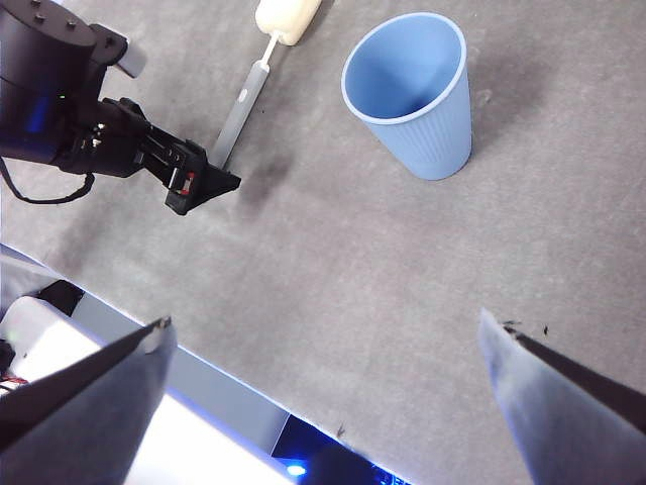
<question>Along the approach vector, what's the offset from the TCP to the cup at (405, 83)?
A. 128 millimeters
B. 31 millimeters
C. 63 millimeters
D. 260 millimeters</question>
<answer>D</answer>
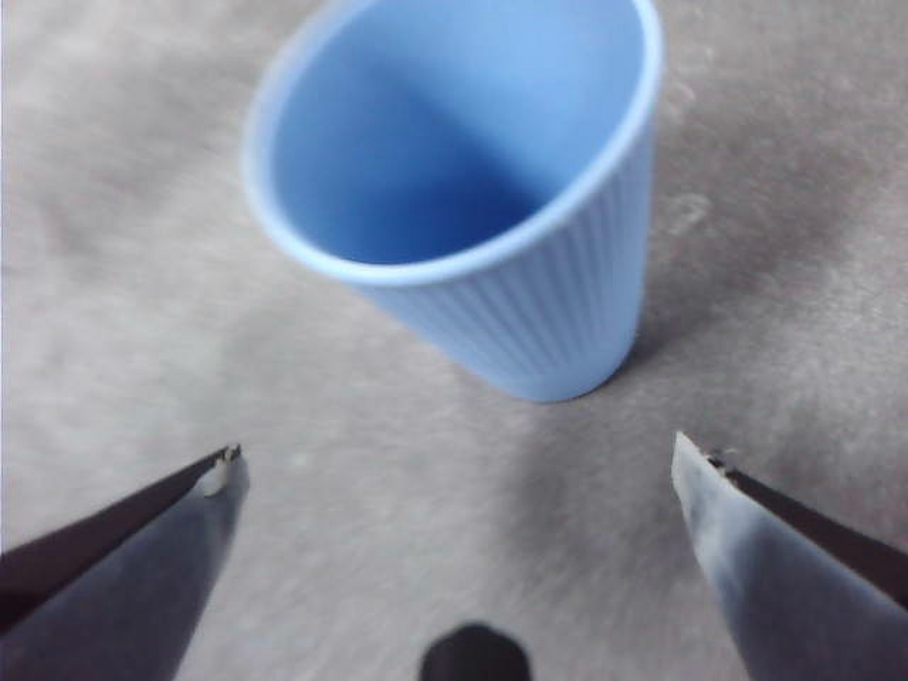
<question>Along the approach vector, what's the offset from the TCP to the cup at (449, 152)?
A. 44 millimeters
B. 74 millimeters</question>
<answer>B</answer>
